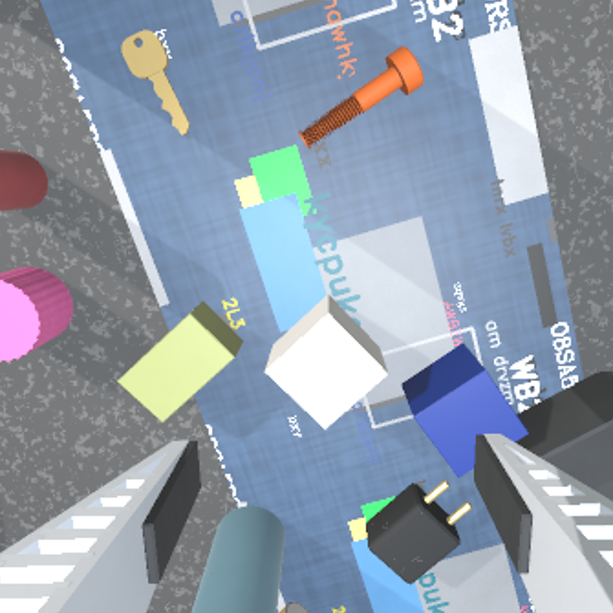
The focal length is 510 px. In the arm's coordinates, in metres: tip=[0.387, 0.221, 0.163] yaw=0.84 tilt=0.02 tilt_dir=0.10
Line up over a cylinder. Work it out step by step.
Cylinder: pixel (238, 586)
Spot straight below the gripper: (333, 359)
Offset right in the picture: about -0.045 m
Offset up in the picture: about -0.101 m
Picture right, in the arm's axes = (cos(yaw), sin(yaw)) = (cos(0.84), sin(0.84)) = (0.667, 0.745)
Picture up, in the arm's axes = (-sin(yaw), cos(yaw)) = (-0.745, 0.667)
Move = offset right * picture right + offset up * picture up = -0.045 * (0.667, 0.745) + (-0.101) * (-0.745, 0.667) = (0.045, -0.101) m
Goal = tip + move = (0.387, 0.221) + (0.045, -0.101) = (0.432, 0.120) m
Length of the move = sqrt(0.045^2 + (-0.101)^2) = 0.111 m
Lined up already (within 0.02 m)? 0.111 >= 0.02, so no
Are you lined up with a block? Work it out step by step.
Block: pixel (326, 363)
Spot straight below the gripper: (333, 359)
Offset right in the picture: about -0.003 m
Offset up in the picture: about -0.001 m
Picture right, in the arm's axes = (cos(yaw), sin(yaw)) = (cos(0.84), sin(0.84)) = (0.667, 0.745)
Picture up, in the arm's axes = (-sin(yaw), cos(yaw)) = (-0.745, 0.667)
Move = offset right * picture right + offset up * picture up = -0.003 * (0.667, 0.745) + (-0.001) * (-0.745, 0.667) = (-0.001, -0.003) m
Goal = tip + move = (0.387, 0.221) + (-0.001, -0.003) = (0.386, 0.218) m
Length of the move = sqrt((-0.001)^2 + (-0.003)^2) = 0.003 m
Lined up (within 0.02 m)? 0.003 < 0.02, so yes
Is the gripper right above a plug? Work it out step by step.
Plug: pixel (414, 531)
Spot straight below the gripper: (333, 359)
Offset right in the picture: about 0.042 m
Offset up in the picture: about -0.102 m
Picture right, in the arm's axes = (cos(yaw), sin(yaw)) = (cos(0.84), sin(0.84)) = (0.667, 0.745)
Picture up, in the arm's axes = (-sin(yaw), cos(yaw)) = (-0.745, 0.667)
Move = offset right * picture right + offset up * picture up = 0.042 * (0.667, 0.745) + (-0.102) * (-0.745, 0.667) = (0.104, -0.037) m
Goal = tip + move = (0.387, 0.221) + (0.104, -0.037) = (0.491, 0.184) m
Length of the move = sqrt(0.104^2 + (-0.037)^2) = 0.110 m
Lined up (within 0.02 m)? 0.110 >= 0.02, so no
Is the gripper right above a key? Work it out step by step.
Key: pixel (154, 68)
Spot straight below the gripper: (333, 359)
Offset right in the picture: about -0.079 m
Offset up in the picture: about 0.130 m
Picture right, in the arm's axes = (cos(yaw), sin(yaw)) = (cos(0.84), sin(0.84)) = (0.667, 0.745)
Picture up, in the arm's axes = (-sin(yaw), cos(yaw)) = (-0.745, 0.667)
Move = offset right * picture right + offset up * picture up = -0.079 * (0.667, 0.745) + 0.130 * (-0.745, 0.667) = (-0.150, 0.028) m
Goal = tip + move = (0.387, 0.221) + (-0.150, 0.028) = (0.237, 0.249) m
Length of the move = sqrt((-0.150)^2 + 0.028^2) = 0.153 m
Lined up (within 0.02 m)? 0.153 >= 0.02, so no
